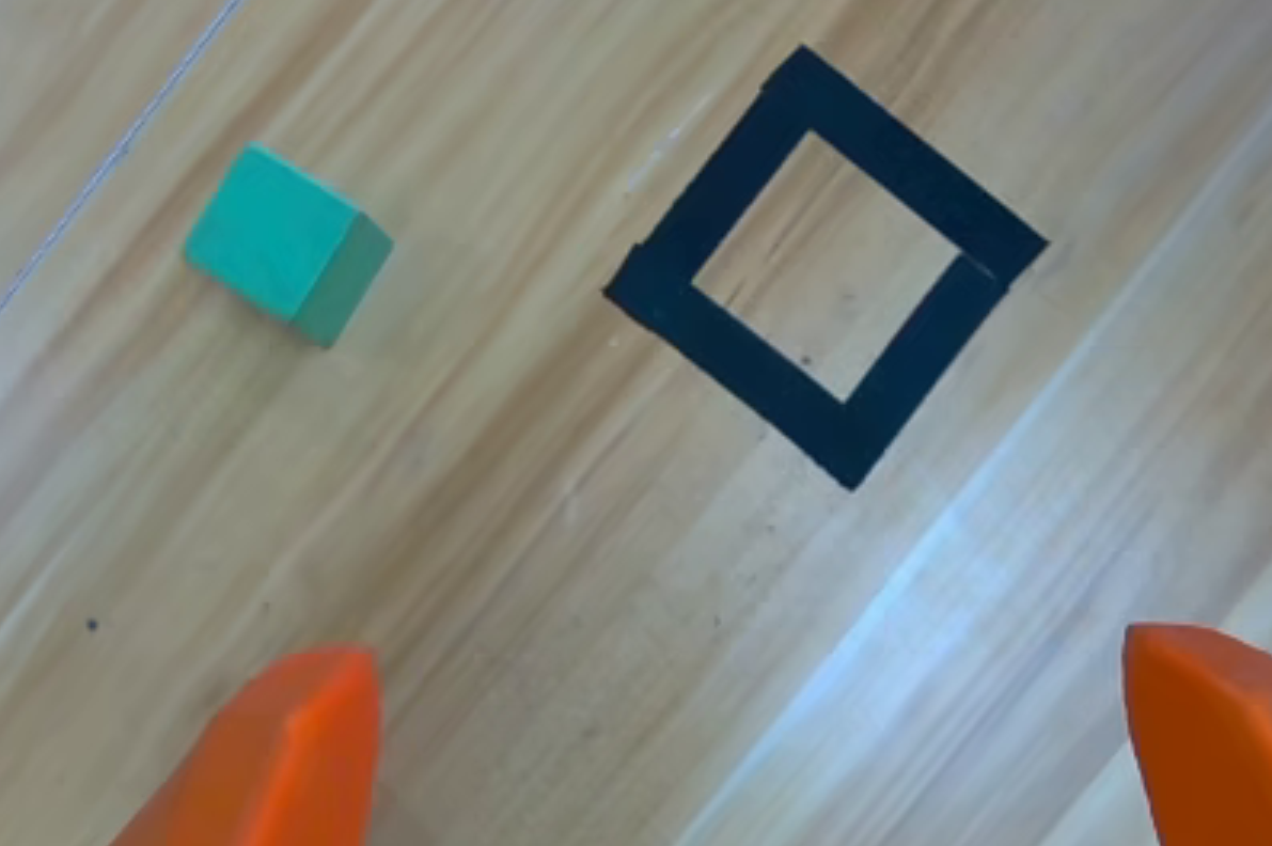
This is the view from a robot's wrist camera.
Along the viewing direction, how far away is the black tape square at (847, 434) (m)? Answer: 0.405 m
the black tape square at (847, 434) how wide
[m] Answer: 0.101 m
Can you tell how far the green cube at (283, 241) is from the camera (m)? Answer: 0.370 m
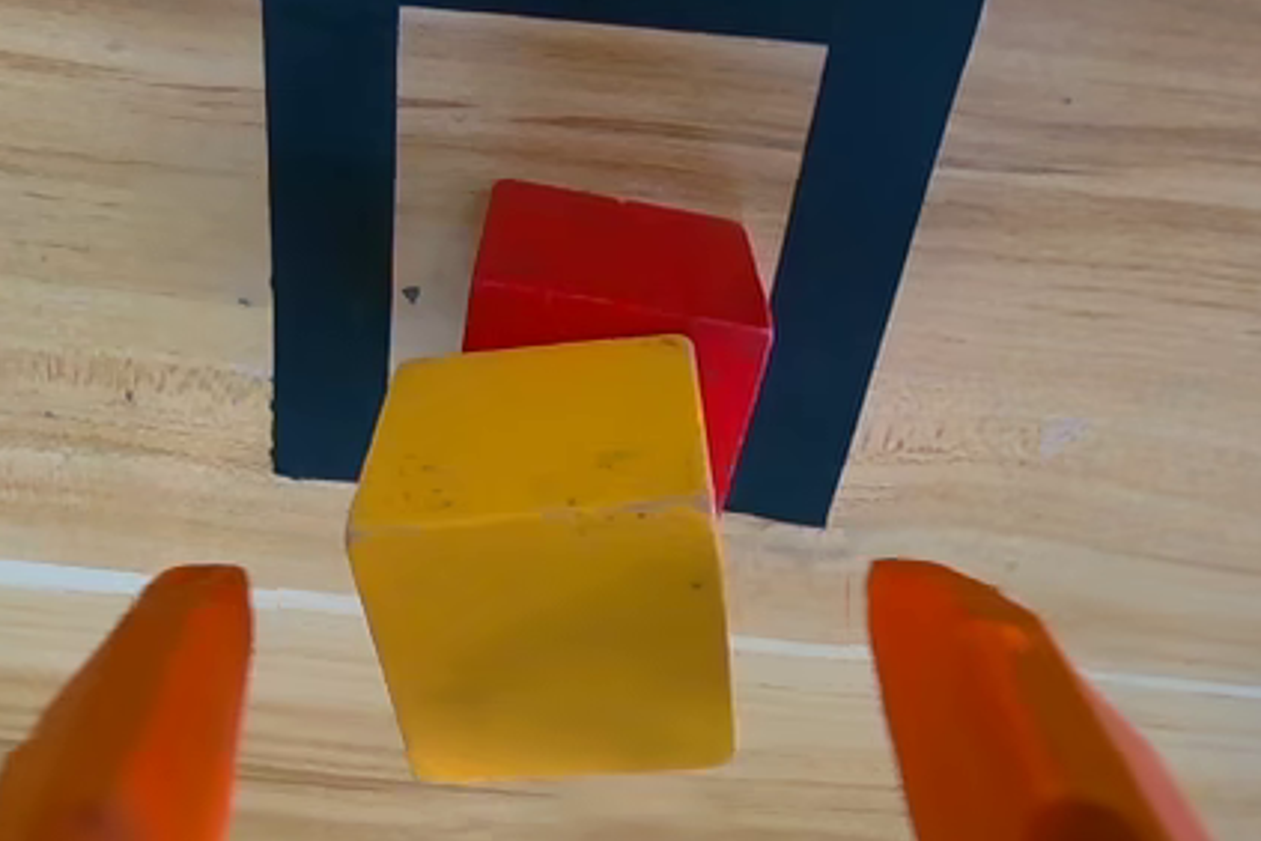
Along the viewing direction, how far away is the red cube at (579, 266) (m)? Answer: 0.157 m
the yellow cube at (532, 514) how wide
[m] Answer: 0.039 m
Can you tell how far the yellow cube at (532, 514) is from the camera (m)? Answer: 0.121 m
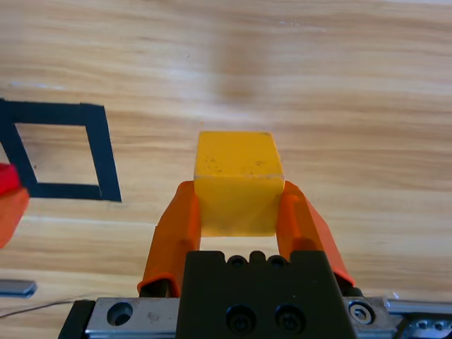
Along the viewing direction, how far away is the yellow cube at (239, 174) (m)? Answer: 0.125 m
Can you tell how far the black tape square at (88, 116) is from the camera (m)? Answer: 0.232 m
